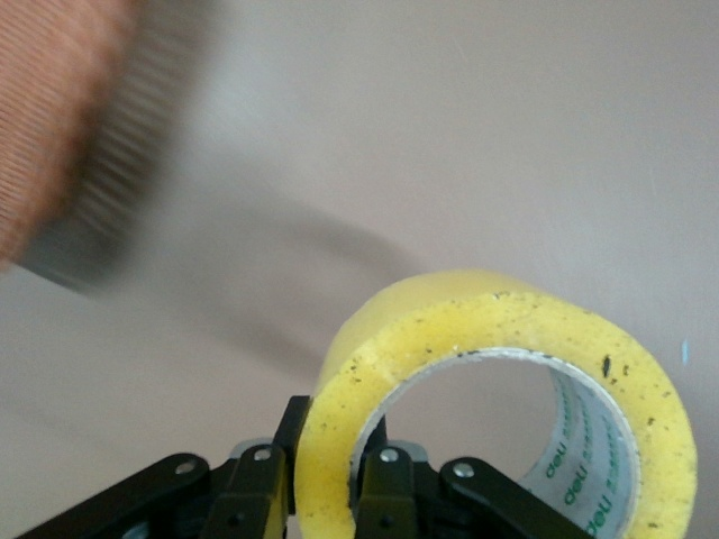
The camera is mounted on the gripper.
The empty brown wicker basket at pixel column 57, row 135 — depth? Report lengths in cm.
Around 30.1 cm.

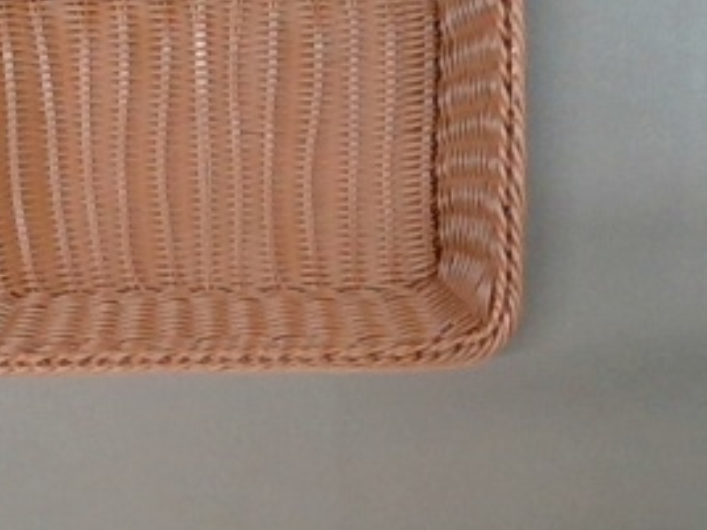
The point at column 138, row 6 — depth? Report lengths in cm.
Around 58.6 cm.

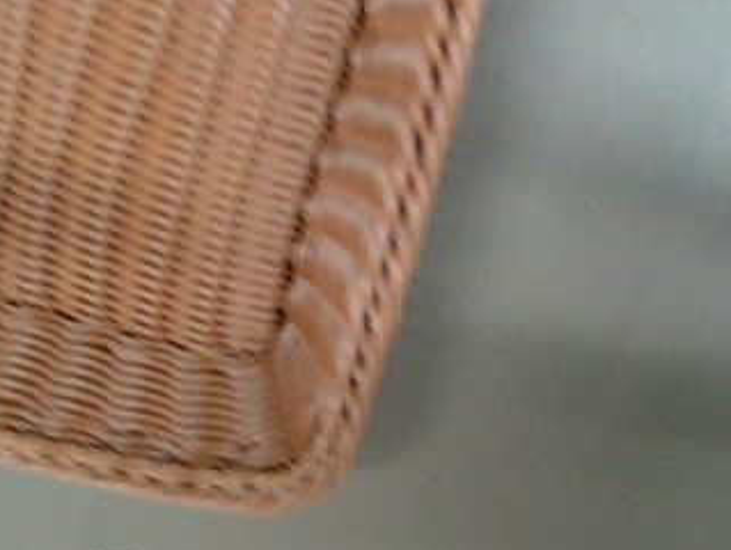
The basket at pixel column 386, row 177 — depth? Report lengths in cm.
Around 30.6 cm.

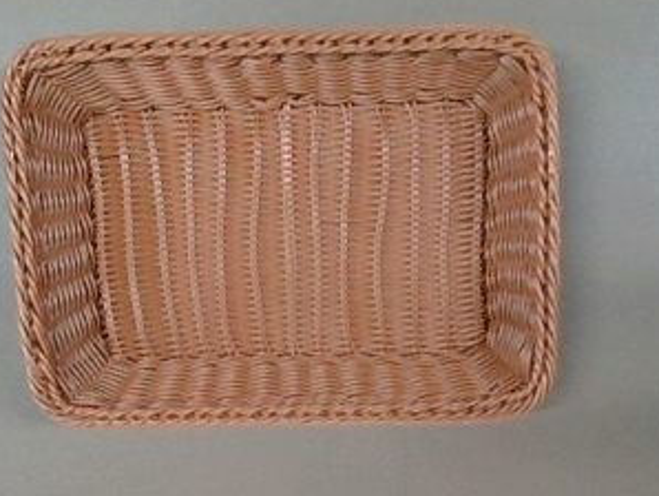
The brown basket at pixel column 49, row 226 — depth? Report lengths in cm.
Around 57.4 cm.

